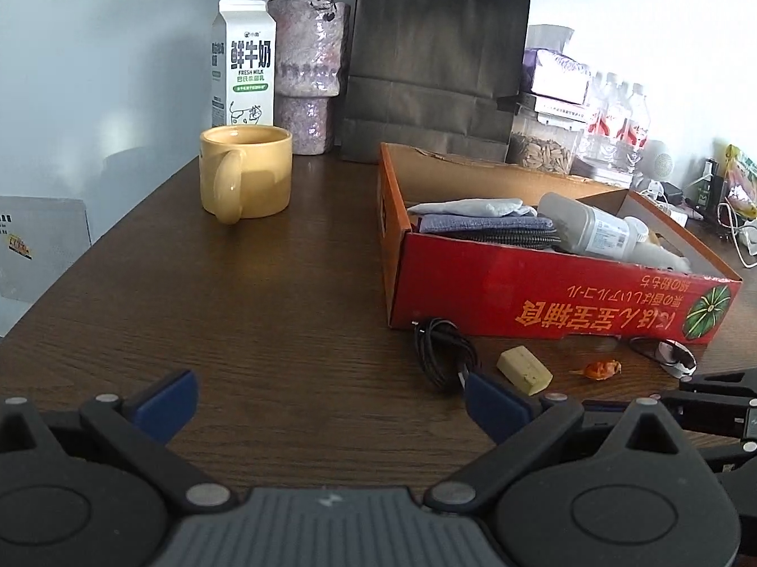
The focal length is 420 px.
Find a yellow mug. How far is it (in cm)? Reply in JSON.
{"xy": [247, 172], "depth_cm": 37.7}
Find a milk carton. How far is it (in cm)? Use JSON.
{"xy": [242, 64], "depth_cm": 50.2}
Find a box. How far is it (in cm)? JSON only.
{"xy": [558, 294], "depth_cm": 24.7}
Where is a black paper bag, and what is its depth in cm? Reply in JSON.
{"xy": [437, 64], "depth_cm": 54.4}
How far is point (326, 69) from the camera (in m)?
0.556
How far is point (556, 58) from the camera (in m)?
0.487
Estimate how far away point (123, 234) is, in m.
0.365
